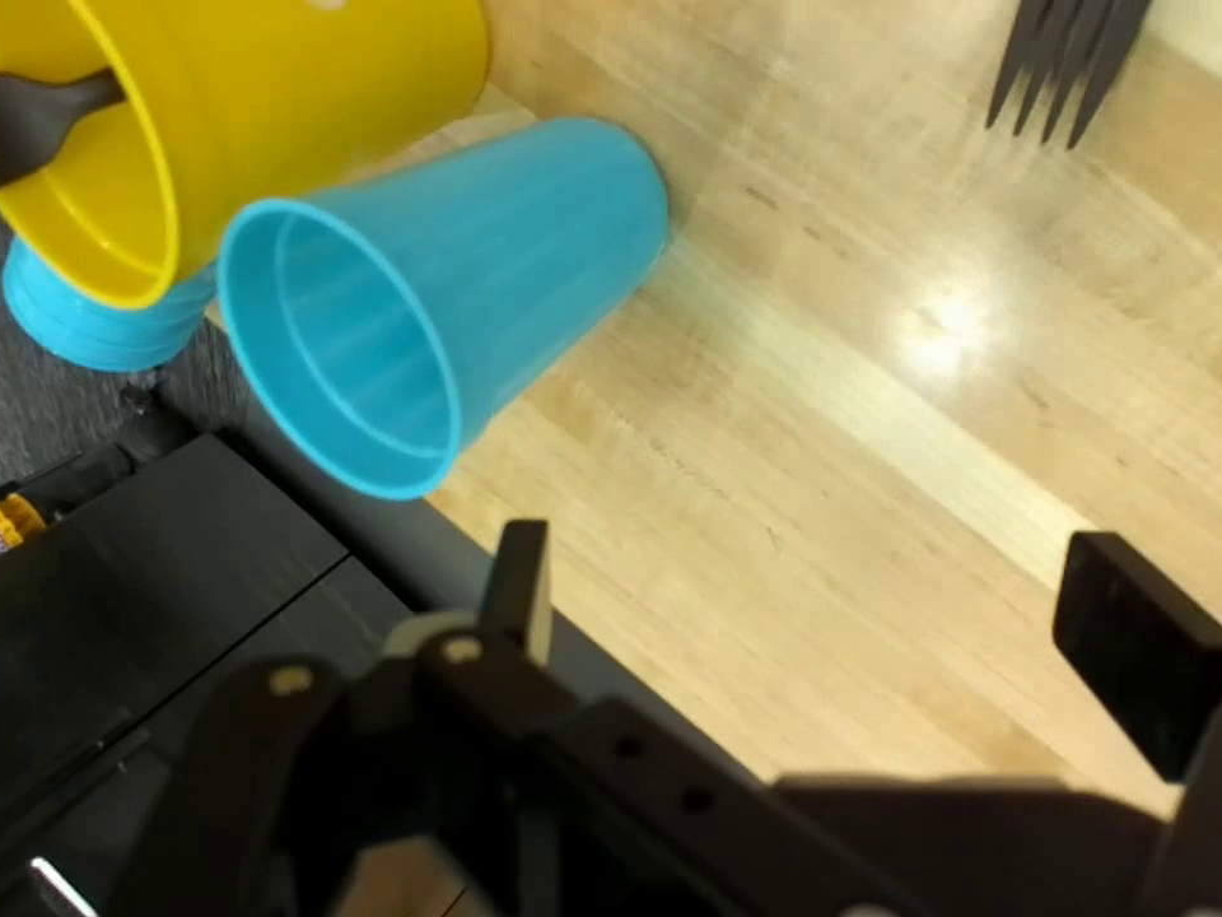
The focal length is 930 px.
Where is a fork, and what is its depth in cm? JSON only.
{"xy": [12, 121], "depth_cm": 23.7}
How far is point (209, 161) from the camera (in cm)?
21.2
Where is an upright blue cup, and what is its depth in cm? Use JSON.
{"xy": [523, 255], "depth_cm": 22.2}
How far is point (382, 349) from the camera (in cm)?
26.4
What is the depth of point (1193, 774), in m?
0.088
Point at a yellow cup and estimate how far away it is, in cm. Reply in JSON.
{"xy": [331, 94], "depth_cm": 23.9}
